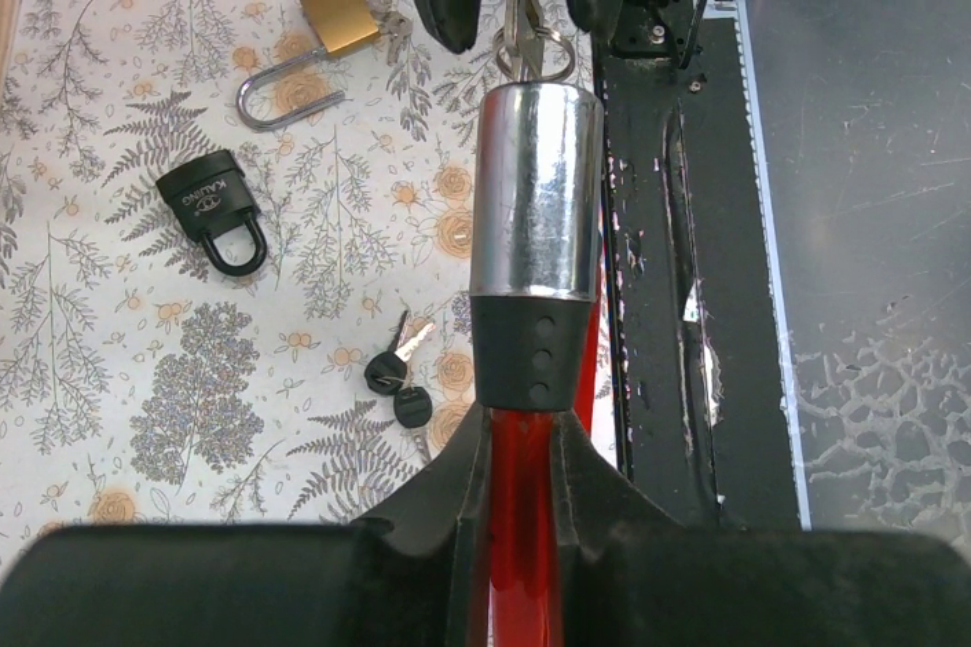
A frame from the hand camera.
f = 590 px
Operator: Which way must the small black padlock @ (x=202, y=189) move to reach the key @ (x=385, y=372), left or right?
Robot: right
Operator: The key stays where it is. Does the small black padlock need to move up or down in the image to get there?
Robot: down
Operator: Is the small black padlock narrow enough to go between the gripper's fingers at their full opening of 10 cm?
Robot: yes
